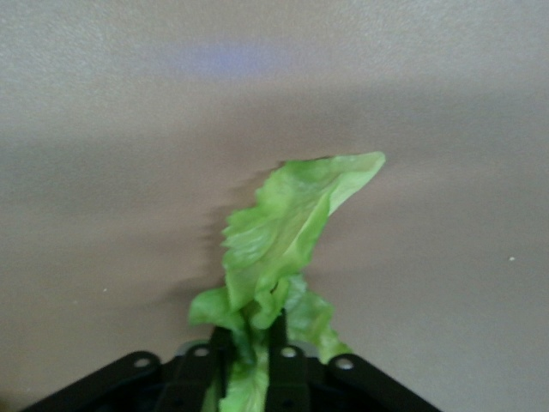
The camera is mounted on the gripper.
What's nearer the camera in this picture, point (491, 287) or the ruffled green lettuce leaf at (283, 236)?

The ruffled green lettuce leaf at (283, 236) is in front.

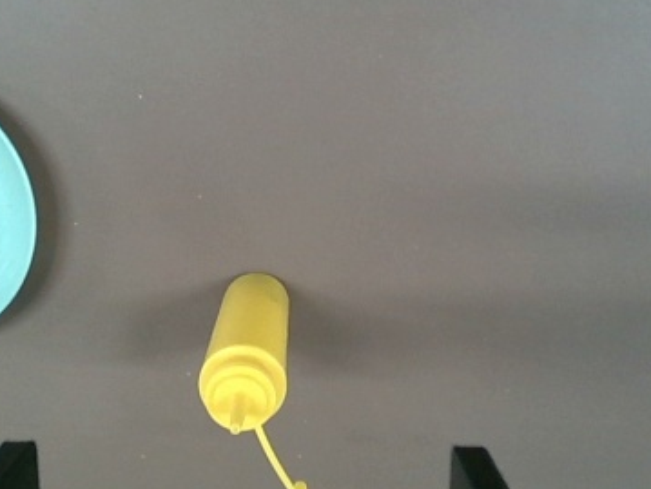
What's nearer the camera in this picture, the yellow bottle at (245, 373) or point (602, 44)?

The yellow bottle at (245, 373) is in front.

